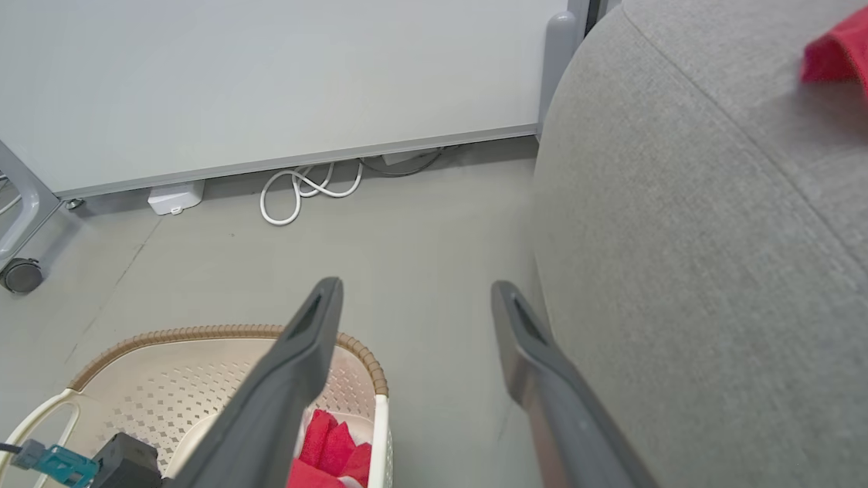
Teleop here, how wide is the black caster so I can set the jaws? 65 mm
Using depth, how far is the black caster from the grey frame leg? 140 mm
